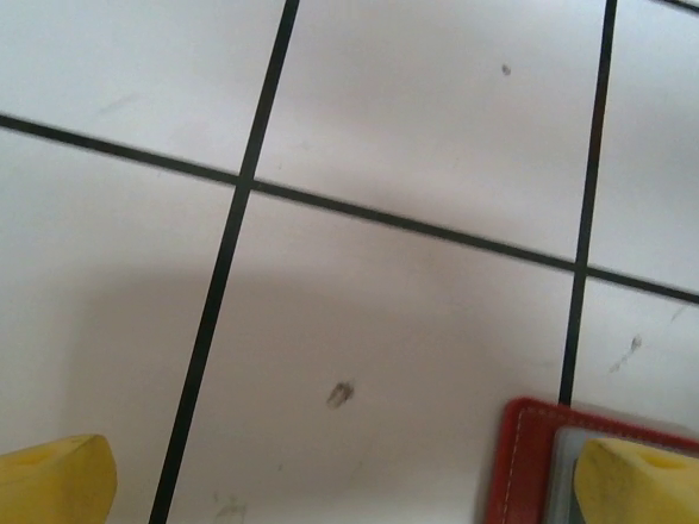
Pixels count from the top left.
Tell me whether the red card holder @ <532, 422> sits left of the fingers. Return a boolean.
false
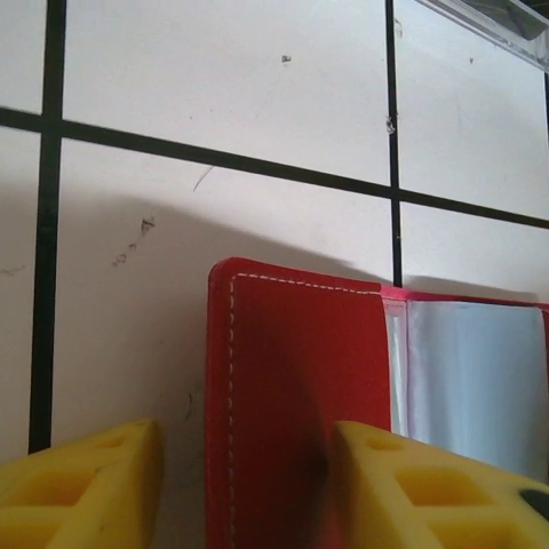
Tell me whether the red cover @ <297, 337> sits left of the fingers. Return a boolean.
false
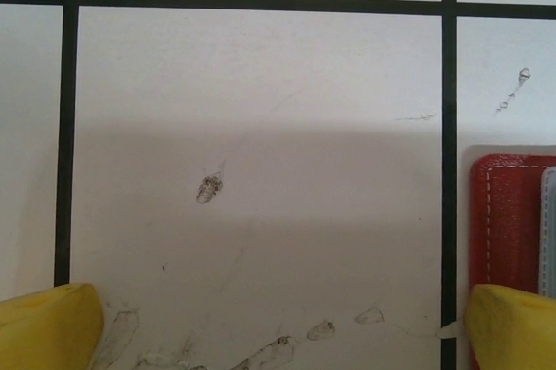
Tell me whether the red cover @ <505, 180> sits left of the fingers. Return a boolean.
false
